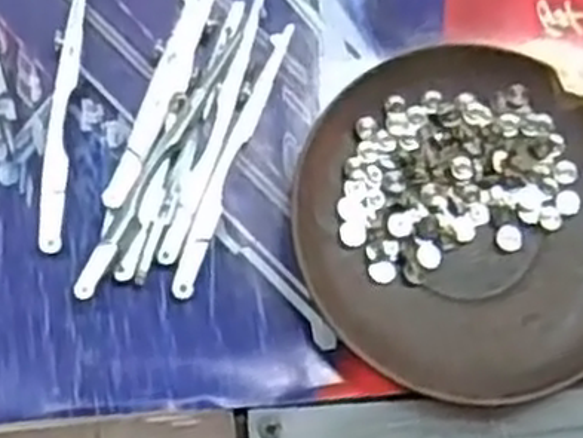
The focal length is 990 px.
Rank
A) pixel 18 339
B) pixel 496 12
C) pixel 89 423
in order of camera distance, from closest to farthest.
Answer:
1. pixel 89 423
2. pixel 18 339
3. pixel 496 12

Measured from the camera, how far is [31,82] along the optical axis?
0.341 meters

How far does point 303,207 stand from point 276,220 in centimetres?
1.5

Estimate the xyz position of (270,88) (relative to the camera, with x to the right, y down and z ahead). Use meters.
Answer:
(-0.007, -0.046, 0.346)

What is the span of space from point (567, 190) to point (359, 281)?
7.8cm

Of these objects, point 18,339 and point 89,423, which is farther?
point 18,339

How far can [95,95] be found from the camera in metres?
0.342

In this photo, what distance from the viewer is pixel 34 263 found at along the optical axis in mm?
326

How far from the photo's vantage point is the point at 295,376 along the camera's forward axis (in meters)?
0.322

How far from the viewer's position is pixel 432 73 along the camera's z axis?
343 mm

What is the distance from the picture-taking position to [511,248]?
1.098ft

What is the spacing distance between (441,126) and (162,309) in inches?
4.41

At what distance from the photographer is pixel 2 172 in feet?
1.092

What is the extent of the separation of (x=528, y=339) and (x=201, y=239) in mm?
110

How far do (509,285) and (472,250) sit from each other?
0.016 m

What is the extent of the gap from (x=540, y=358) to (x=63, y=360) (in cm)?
15.2

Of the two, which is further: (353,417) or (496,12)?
(496,12)

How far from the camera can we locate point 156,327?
0.324 metres

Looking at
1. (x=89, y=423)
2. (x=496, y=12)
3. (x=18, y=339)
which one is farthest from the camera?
(x=496, y=12)

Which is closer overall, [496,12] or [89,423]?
[89,423]

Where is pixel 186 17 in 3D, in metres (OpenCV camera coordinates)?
(-0.037, -0.071, 0.346)

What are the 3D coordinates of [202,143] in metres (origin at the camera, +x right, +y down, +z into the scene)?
(-0.030, -0.026, 0.336)

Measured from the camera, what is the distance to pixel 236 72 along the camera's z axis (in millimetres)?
344
